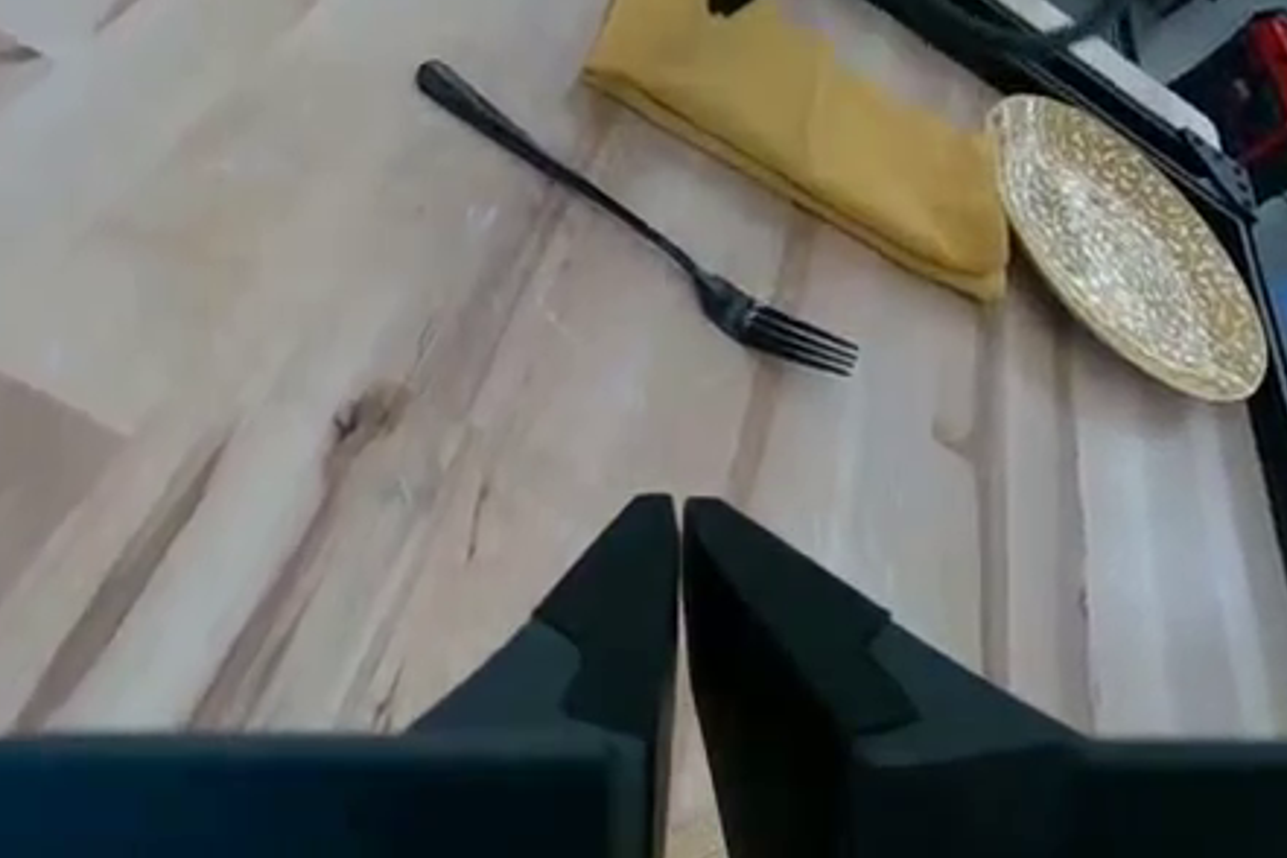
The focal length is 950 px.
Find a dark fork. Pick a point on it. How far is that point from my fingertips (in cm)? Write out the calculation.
Where the fingertips would meet: at (680, 541), depth ≈ 10.9 cm
Dark fork: at (754, 322), depth ≈ 38.1 cm
Forward = object depth - fingertip depth = 38.1 - 10.9 = 27.2 cm
Right of the fingertips ≈ 5.6 cm
Down from the fingertips ≈ -4.1 cm
Distance = sqrt(forward^2 + right^2 + down^2) = sqrt(27.2^2 + 5.6^2 + (-4.1)^2) = 28.1 cm
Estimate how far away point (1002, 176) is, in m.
0.517
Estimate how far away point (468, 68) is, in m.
0.388
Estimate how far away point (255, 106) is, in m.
0.328
